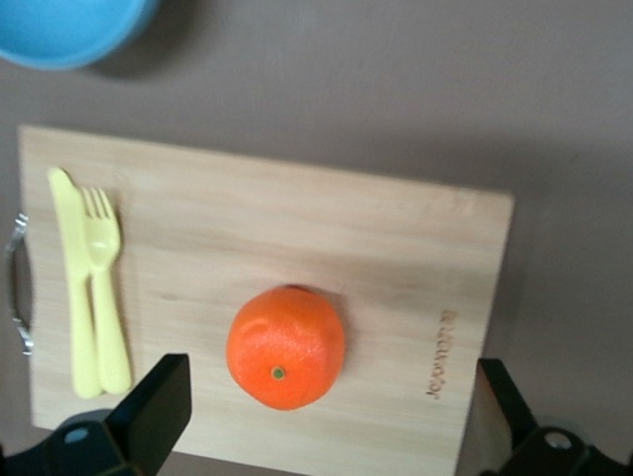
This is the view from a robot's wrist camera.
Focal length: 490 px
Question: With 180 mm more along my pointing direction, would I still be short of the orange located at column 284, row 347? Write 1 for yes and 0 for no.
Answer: 0

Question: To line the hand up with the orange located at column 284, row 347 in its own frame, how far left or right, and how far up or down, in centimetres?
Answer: left by 3.7, down by 3.6

